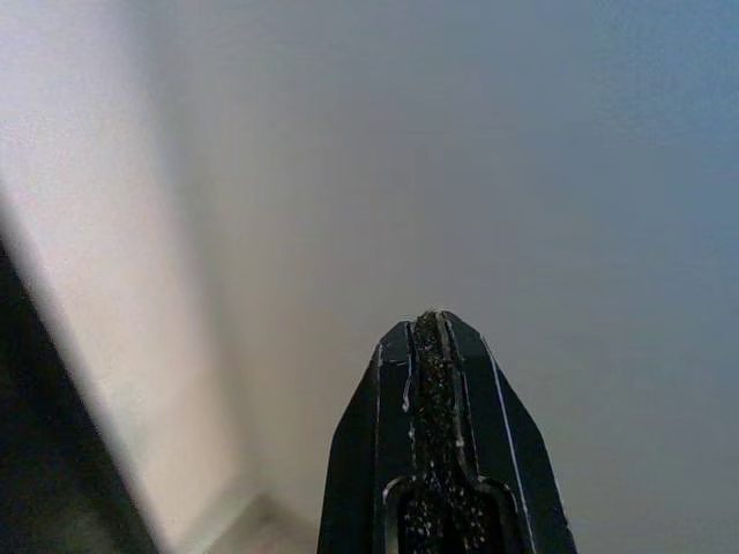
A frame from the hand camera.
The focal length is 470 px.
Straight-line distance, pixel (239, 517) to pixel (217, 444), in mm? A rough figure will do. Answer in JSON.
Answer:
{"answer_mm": 191}
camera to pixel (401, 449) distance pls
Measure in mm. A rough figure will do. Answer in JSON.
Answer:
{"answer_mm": 70}
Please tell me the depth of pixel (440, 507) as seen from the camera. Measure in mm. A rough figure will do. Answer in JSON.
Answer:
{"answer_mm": 64}
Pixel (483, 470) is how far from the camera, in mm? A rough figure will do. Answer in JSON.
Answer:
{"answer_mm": 65}
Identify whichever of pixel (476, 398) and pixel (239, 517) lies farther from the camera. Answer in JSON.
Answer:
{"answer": "pixel (239, 517)"}
